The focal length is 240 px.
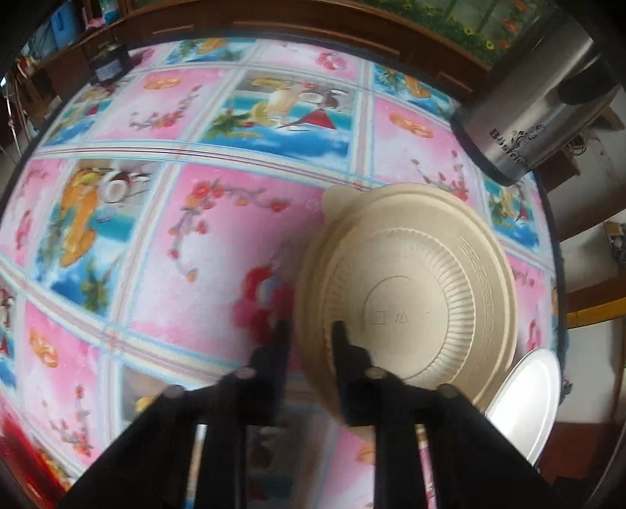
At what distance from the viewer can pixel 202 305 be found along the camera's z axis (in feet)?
0.436

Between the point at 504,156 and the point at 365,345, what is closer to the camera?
the point at 365,345

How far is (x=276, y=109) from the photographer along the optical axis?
0.185m

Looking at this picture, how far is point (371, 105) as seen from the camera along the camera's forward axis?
0.209 m

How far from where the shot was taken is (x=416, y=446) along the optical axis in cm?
4.4

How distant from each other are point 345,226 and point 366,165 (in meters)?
0.095

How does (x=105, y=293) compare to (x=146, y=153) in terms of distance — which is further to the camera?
(x=146, y=153)

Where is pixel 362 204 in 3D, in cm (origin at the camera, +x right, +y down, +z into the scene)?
(2.7, -3.1, 11.9)

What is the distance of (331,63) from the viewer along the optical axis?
0.224 metres

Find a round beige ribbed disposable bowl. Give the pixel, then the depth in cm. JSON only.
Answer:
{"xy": [411, 298], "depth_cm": 14.7}

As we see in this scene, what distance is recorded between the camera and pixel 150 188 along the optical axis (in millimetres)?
145

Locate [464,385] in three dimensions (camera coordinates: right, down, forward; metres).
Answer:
(0.099, 0.078, 0.118)

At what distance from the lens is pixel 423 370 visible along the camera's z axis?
5.43 inches

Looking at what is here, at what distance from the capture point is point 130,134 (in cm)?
15.5

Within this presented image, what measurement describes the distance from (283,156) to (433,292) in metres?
0.147

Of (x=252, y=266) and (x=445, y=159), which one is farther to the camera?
(x=445, y=159)

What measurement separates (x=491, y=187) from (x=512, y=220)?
4.8 centimetres

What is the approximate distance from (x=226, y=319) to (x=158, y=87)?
0.268m
